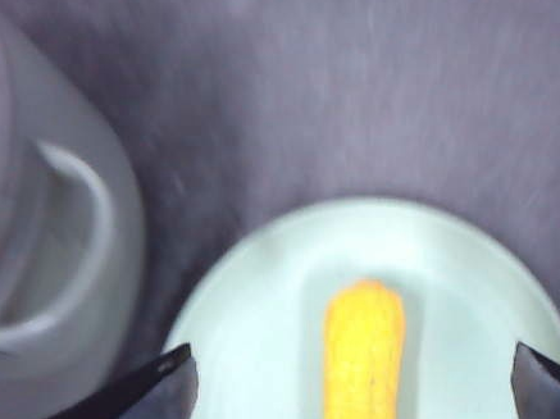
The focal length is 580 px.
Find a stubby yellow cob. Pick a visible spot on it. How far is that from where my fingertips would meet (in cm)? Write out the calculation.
Where the fingertips would meet: at (354, 358), depth ≈ 13.4 cm
Stubby yellow cob: at (365, 313), depth ≈ 26.6 cm
Forward = object depth - fingertip depth = 26.6 - 13.4 = 13.2 cm
Right of the fingertips ≈ 0.5 cm
Down from the fingertips ≈ 0.5 cm
Distance = √(forward² + right² + down²) = √(13.2² + 0.5² + 0.5²) = 13.2 cm
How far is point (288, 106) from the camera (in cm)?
35.3
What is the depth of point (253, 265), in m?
0.299
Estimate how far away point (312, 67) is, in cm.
36.1
